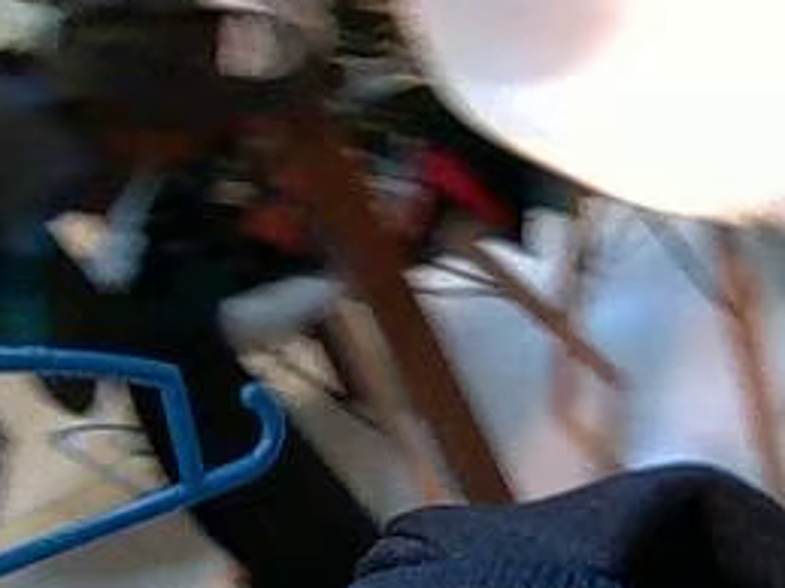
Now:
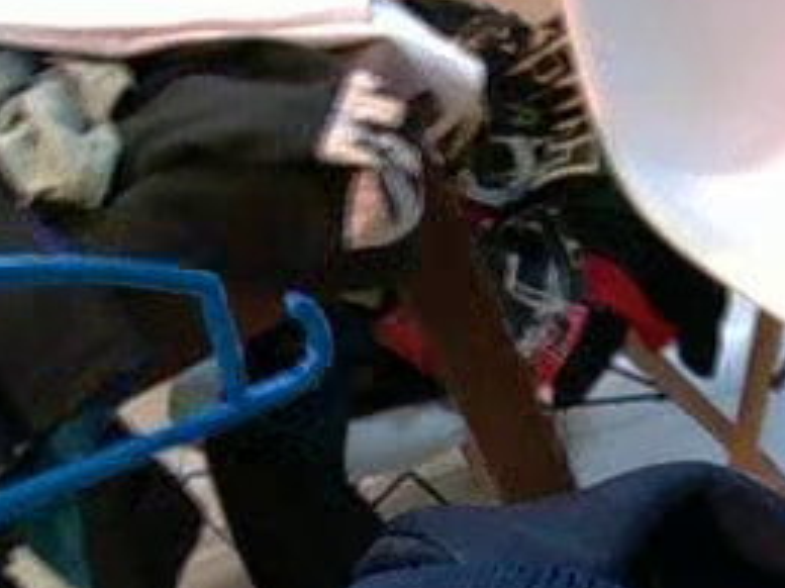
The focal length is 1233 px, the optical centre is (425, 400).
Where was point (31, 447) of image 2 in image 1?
out of view
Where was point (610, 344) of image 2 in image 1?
[447, 225]
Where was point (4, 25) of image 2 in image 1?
out of view
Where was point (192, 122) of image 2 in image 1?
out of view
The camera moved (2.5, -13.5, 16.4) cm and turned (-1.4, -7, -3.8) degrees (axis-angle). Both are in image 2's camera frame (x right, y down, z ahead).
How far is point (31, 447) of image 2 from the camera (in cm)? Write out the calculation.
Match in image 1: out of view, so can't triangulate
Estimated depth ≈ 54.1 cm
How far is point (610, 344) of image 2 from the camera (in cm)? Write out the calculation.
Match in image 1: (447, 225)
Lens distortion: small
Corrected for the turn = (447, 225) rotated by (1.4, 7, 3.8) degrees = (612, 199)
Shift in y = 199 − 344 = -145 px
Pixels from centre = 199 − 400 = -201 px
Depth = (focal length × move down − pixels from centre × move ahead) ÷ shift = (1233 × (-13.5) − (-201) × 16.4) ÷ (-145) = (-16645.5 − (-3296.4)) ÷ (-145) = -13349.1 ÷ (-145) = 92.1 cm
